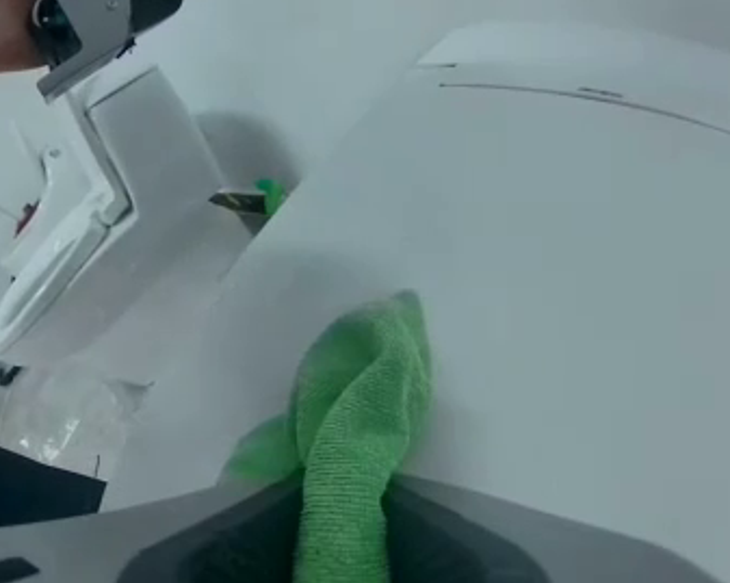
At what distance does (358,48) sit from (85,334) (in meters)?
0.89

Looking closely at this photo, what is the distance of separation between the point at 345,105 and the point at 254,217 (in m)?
0.56

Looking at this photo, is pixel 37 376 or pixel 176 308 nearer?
pixel 176 308

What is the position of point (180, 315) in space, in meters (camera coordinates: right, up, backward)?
(-0.514, -0.065, -0.836)

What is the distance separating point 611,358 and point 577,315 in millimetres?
23

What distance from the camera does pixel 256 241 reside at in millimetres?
224

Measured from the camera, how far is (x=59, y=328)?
1.882 ft

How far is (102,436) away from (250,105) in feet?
3.63

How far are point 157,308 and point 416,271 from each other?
2.771ft

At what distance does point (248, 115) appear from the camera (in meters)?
0.82

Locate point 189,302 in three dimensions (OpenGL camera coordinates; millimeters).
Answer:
(-487, -28, -840)

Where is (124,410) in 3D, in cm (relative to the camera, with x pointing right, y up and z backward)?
(-75.1, -37.3, -84.1)

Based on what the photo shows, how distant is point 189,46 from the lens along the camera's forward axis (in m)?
0.69

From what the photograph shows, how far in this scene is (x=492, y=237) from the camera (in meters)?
0.17

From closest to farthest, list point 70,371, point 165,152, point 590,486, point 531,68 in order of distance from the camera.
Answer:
point 590,486 < point 531,68 < point 165,152 < point 70,371

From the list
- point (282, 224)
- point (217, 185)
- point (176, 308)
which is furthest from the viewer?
point (176, 308)

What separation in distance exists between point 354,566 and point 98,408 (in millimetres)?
1245

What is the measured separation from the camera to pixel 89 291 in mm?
597

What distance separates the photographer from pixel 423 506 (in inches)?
3.18

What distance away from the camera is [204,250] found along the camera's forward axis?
82.4cm

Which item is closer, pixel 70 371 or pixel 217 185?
pixel 217 185

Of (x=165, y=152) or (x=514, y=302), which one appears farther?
(x=165, y=152)

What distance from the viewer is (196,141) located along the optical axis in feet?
2.15
